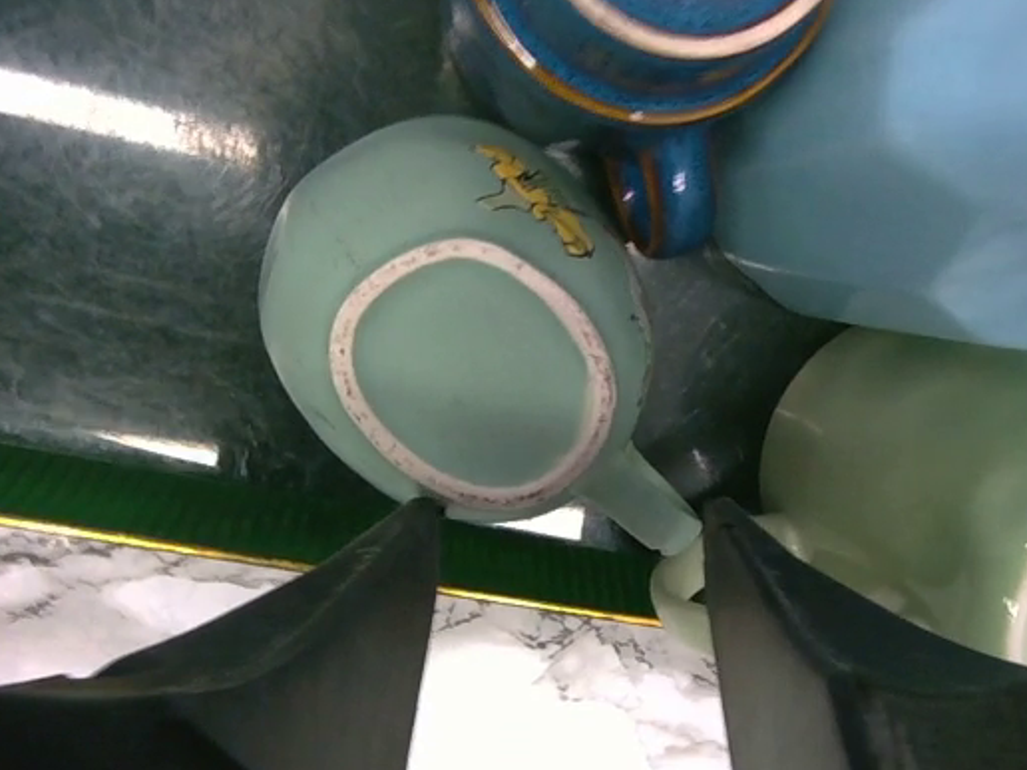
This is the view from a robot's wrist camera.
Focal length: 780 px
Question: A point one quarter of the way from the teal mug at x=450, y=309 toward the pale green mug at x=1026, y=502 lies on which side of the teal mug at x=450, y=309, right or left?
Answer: Right.

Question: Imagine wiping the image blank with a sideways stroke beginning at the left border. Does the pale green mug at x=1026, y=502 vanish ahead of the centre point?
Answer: No.

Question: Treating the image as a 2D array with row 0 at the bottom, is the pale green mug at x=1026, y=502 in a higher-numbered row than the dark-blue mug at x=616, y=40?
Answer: No.

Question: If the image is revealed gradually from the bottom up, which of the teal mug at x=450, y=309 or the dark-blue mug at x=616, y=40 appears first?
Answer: The teal mug.

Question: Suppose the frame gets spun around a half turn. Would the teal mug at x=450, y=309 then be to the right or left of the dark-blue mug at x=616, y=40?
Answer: Right.

